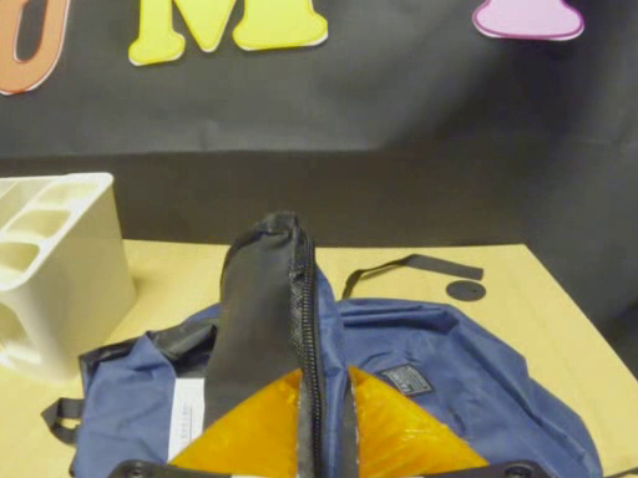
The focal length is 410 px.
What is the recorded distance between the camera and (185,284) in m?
0.57

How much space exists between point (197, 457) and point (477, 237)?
0.63 metres

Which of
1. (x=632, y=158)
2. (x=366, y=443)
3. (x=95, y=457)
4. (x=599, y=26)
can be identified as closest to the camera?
(x=366, y=443)

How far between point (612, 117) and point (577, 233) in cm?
22.1

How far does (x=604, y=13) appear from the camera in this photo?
0.40 meters

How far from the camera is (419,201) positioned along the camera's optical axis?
0.61m

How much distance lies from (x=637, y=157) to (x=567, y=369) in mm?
407

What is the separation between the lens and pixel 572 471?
0.20 metres

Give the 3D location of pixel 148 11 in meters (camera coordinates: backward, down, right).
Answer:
(-0.565, -0.446, -0.297)

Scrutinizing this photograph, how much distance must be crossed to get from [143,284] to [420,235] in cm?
44.0

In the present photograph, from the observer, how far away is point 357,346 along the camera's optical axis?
14.89 inches

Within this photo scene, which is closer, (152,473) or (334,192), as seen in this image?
(152,473)

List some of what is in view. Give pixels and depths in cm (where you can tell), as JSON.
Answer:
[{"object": "shelf", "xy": [18, 265]}, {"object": "blue bag", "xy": [452, 375], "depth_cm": 32.0}]

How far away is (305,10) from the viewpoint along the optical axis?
1.700 ft

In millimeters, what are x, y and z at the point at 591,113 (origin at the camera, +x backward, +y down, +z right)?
(-486, -208, 406)

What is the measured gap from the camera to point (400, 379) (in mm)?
323

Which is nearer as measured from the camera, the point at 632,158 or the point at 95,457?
the point at 95,457

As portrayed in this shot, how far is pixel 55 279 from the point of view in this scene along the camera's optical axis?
1.105ft
